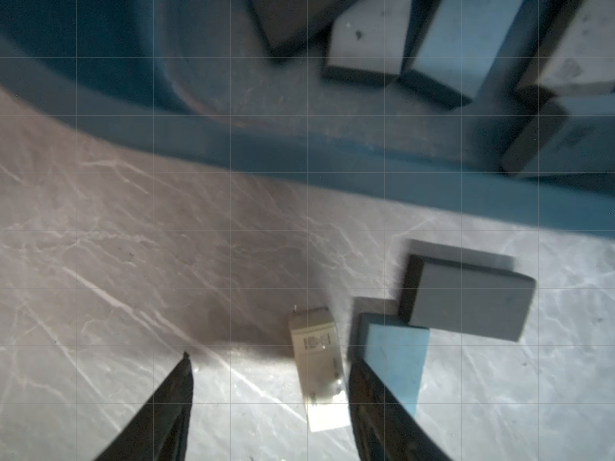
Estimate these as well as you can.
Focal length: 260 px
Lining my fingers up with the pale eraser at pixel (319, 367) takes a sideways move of 0.02 m right.
